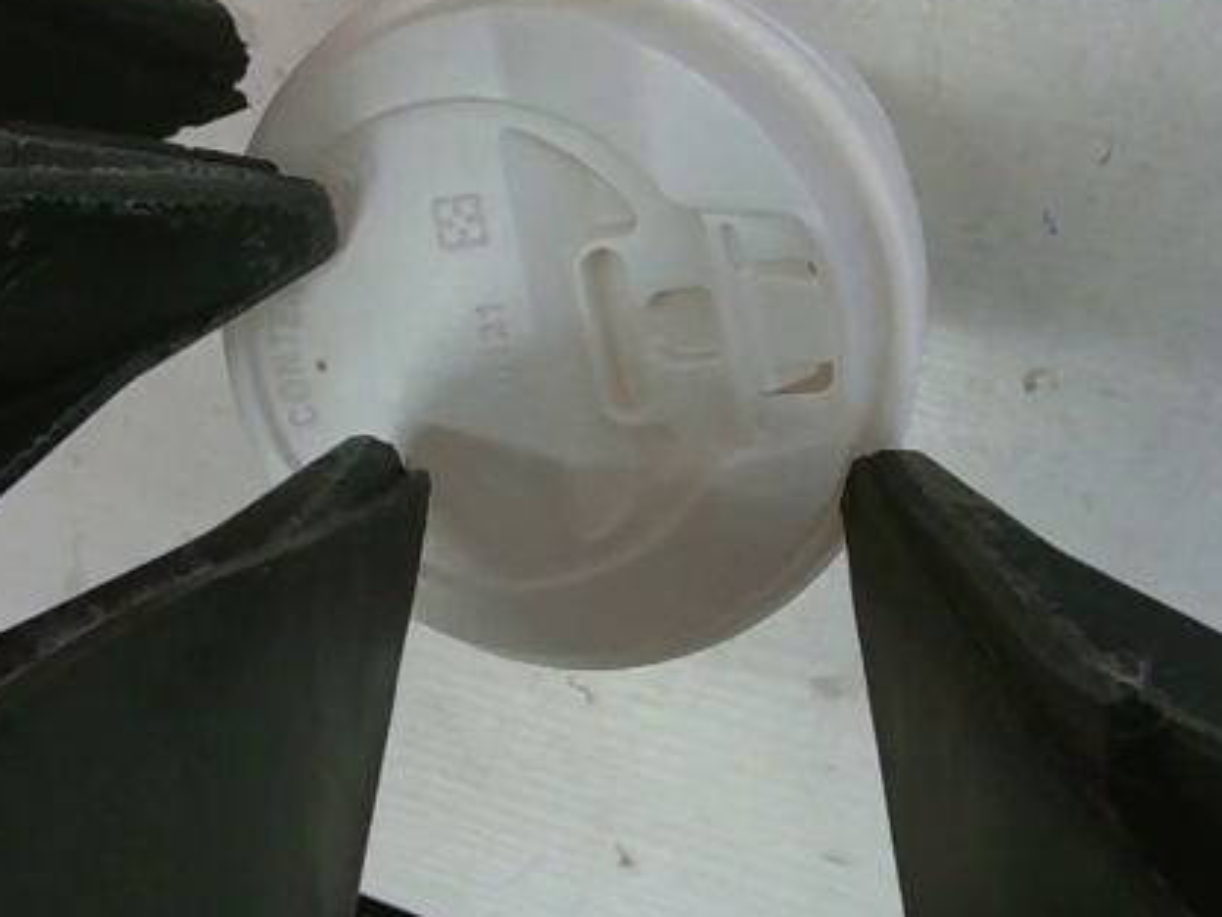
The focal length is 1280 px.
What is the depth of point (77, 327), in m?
0.131
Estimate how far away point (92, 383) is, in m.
0.136
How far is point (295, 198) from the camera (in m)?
0.140
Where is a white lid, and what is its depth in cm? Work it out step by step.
Pixel: (606, 315)
Opposite edges: (311, 276), (917, 352)
Size in the image = √((917 − 311)² + (352 − 276)²) = 611 px
Actual size ≈ 7.2 cm
Depth = focal length × actual size / size in the image = 1280 × 7.2 / 611 = 15.1 cm
